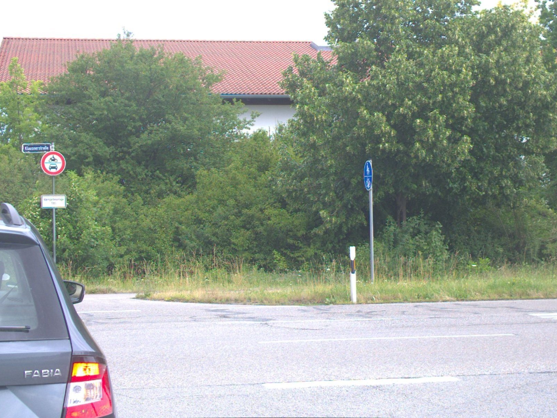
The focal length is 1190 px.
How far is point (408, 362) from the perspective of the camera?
11.6 metres

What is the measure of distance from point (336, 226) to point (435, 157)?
3266mm

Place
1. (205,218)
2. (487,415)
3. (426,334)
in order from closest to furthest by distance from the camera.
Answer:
(487,415), (426,334), (205,218)

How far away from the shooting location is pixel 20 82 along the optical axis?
40011mm

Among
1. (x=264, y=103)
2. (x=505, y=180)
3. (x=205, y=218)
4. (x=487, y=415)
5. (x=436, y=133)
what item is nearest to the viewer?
(x=487, y=415)

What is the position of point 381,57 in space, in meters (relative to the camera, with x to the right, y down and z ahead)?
(2.59, -3.79, 30.01)

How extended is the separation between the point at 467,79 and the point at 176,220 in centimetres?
919

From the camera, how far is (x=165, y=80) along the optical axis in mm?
35481

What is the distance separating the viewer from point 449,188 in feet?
99.5

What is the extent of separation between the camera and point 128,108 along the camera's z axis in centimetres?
3521

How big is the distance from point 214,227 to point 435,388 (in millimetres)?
22776

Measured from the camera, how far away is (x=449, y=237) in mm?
29993

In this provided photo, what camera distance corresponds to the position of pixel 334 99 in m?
29.0

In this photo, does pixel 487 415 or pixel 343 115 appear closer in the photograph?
pixel 487 415

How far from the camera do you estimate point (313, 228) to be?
1226 inches

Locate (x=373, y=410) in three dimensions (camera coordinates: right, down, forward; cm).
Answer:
(69, 145, 868)

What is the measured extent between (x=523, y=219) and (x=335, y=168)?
26.8 feet

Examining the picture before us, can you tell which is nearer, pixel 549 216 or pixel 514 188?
pixel 514 188

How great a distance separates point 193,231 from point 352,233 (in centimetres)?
440

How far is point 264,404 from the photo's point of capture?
29.5 ft

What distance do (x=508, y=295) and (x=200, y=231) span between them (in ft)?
41.5

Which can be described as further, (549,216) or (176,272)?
(549,216)

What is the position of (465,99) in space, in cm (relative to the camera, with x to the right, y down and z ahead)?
(451, -264, 2882)
